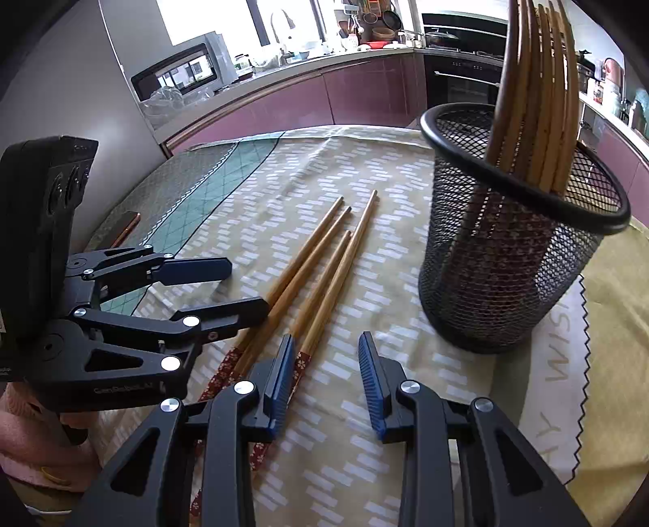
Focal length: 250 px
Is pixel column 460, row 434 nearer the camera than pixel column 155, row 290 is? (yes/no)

Yes

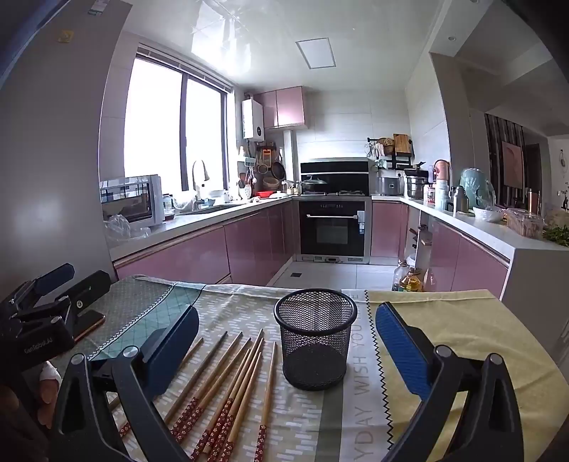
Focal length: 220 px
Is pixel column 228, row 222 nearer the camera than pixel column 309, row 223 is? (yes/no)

Yes

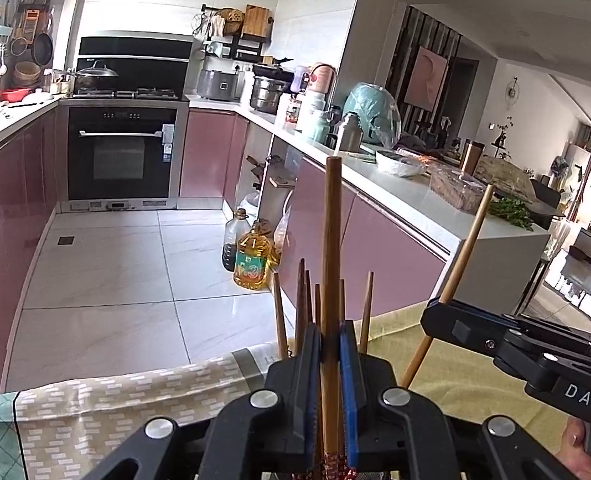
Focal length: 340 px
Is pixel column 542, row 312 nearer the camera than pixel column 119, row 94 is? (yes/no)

No

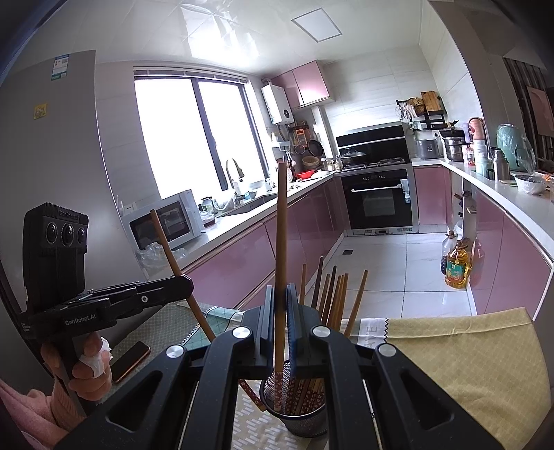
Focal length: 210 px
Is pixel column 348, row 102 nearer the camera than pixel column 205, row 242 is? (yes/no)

No

